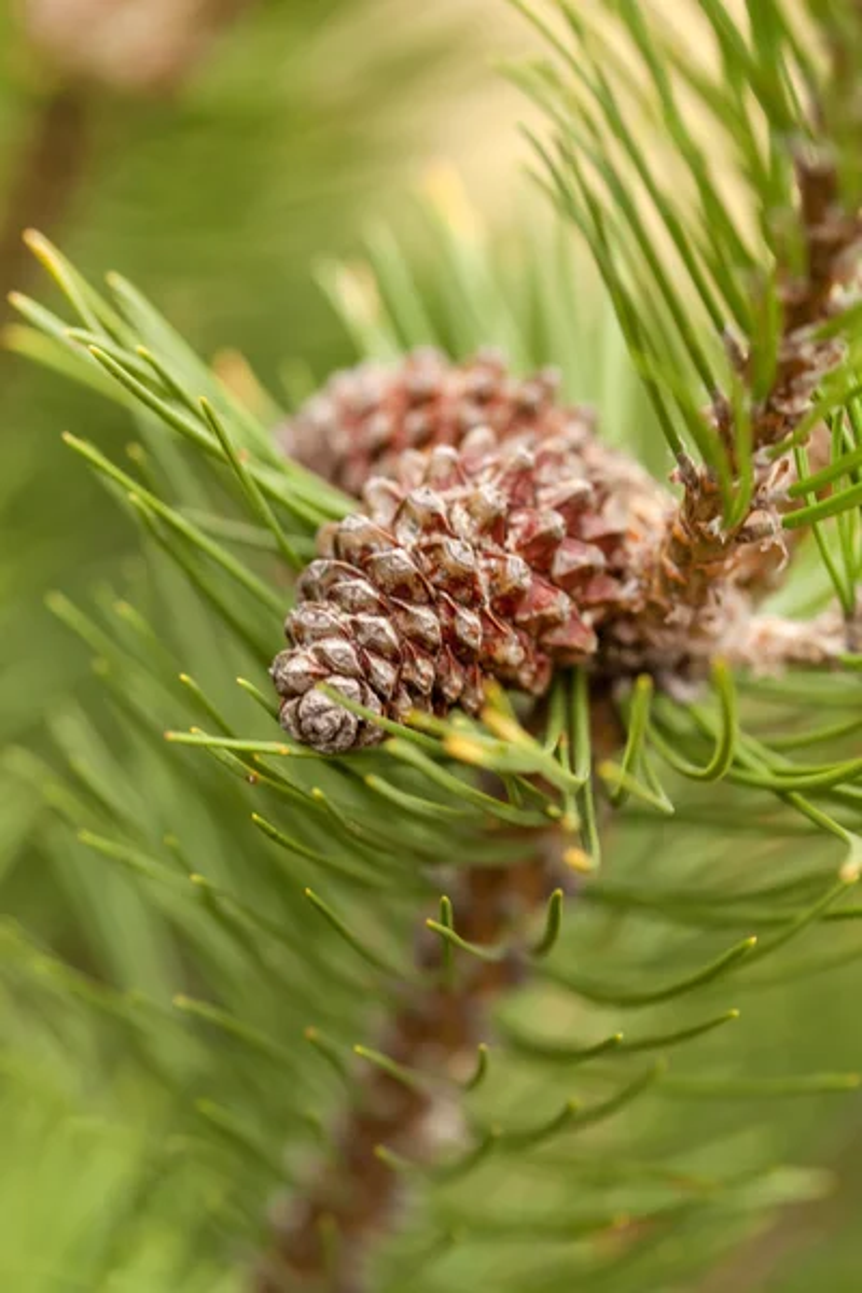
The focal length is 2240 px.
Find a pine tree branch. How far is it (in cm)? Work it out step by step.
Pixel: (395, 1102)
Endpoints: (300, 1287), (537, 856)
Size in the image = √((537 - 300)² + (1287 - 856)²) = 492 px
Actual size ≈ 6.2 cm
Depth = focal length × actual size / size in the image = 2240 × 6.2 / 492 = 28.2 cm
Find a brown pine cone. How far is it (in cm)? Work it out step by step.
Pixel: (466, 580)
Endpoints: (281, 692), (638, 473)
Size in the image = √((638 - 281)² + (692 - 473)²) = 419 px
Actual size ≈ 4.2 cm
Depth = focal length × actual size / size in the image = 2240 × 4.2 / 419 = 22.5 cm
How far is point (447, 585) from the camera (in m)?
0.22
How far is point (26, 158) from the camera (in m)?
0.36
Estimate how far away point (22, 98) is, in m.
0.37
